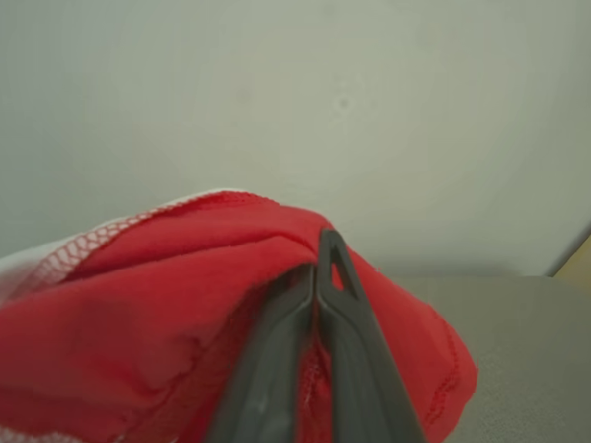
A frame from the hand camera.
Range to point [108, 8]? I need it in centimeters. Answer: 33.5
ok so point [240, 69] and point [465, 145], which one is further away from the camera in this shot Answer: point [465, 145]
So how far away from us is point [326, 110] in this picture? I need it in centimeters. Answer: 43.8
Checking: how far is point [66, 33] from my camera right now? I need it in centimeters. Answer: 33.9
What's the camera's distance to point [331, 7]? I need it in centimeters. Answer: 37.2
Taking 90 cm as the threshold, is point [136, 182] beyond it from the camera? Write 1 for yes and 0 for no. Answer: 0
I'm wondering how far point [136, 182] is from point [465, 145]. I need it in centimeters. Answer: 43.6
